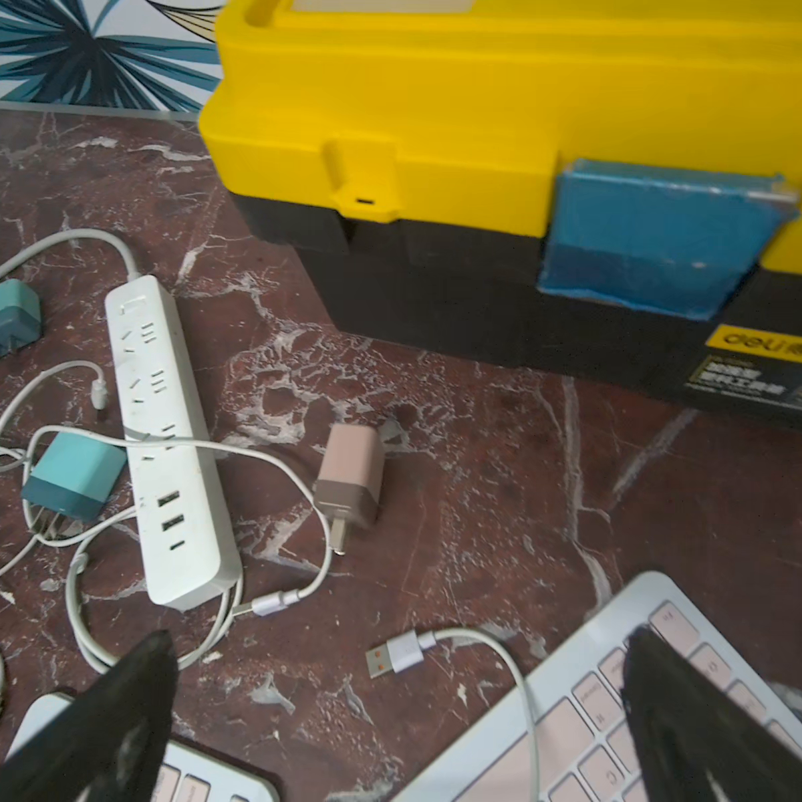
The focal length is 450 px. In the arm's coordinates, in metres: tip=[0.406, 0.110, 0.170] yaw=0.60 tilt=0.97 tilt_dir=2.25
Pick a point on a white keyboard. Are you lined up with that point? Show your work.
White keyboard: at (588, 761)
Going straight down, the gripper lands at: (435, 658)
Offset right in the picture ≈ 0.067 m
Offset up in the picture ≈ -0.039 m
Picture right, in the arm's axes = (cos(yaw), sin(yaw)) = (cos(0.60), sin(0.60)) = (0.825, 0.565)
Picture up, in the arm's axes = (-sin(yaw), cos(yaw)) = (-0.565, 0.825)
Move = offset right × picture right + offset up × picture up = 0.067 × (0.825, 0.565) + (-0.039) × (-0.565, 0.825) = (0.077, 0.006) m
New position = tip + move = (0.406, 0.110) + (0.077, 0.006) = (0.483, 0.116) m
Length of the move = √(0.077² + 0.006²) = 0.077 m
Lined up (within 0.02 m)? 0.077 ≥ 0.02, so no
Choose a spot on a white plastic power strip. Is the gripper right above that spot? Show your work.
White plastic power strip: at (191, 561)
Going straight down, the gripper lands at: (435, 658)
Offset right in the picture ≈ -0.127 m
Offset up in the picture ≈ 0.041 m
Picture right, in the arm's axes = (cos(yaw), sin(yaw)) = (cos(0.60), sin(0.60)) = (0.825, 0.565)
Picture up, in the arm's axes = (-sin(yaw), cos(yaw)) = (-0.565, 0.825)
Move = offset right × picture right + offset up × picture up = -0.127 × (0.825, 0.565) + 0.041 × (-0.565, 0.825) = (-0.128, -0.038) m
New position = tip + move = (0.406, 0.110) + (-0.128, -0.038) = (0.278, 0.072) m
Length of the move = √((-0.128)² + (-0.038)²) = 0.134 m
Lined up (within 0.02 m)? 0.134 ≥ 0.02, so no
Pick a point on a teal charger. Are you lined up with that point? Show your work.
Teal charger: at (80, 466)
Going straight down, the gripper lands at: (435, 658)
Offset right in the picture ≈ -0.215 m
Offset up in the picture ≈ 0.096 m
Picture right, in the arm's axes = (cos(yaw), sin(yaw)) = (cos(0.60), sin(0.60)) = (0.825, 0.565)
Picture up, in the arm's axes = (-sin(yaw), cos(yaw)) = (-0.565, 0.825)
Move = offset right × picture right + offset up × picture up = -0.215 × (0.825, 0.565) + 0.096 × (-0.565, 0.825) = (-0.232, -0.042) m
New position = tip + move = (0.406, 0.110) + (-0.232, -0.042) = (0.174, 0.068) m
Length of the move = √((-0.232)² + (-0.042)²) = 0.236 m
Lined up (within 0.02 m)? 0.236 ≥ 0.02, so no
